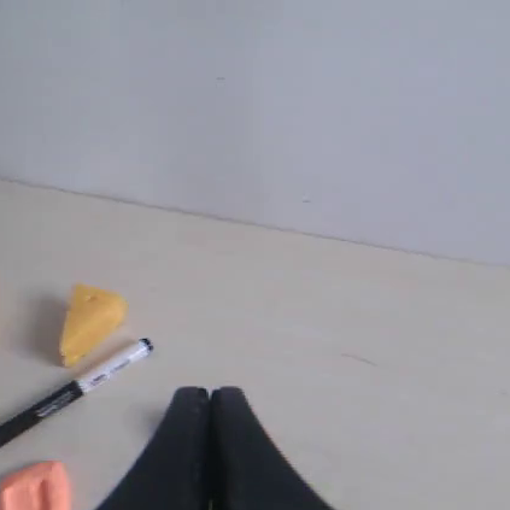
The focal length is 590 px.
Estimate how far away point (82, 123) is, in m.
0.59
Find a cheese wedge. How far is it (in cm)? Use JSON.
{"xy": [98, 310], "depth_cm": 52.4}
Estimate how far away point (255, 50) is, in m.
0.48
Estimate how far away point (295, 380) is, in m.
0.51
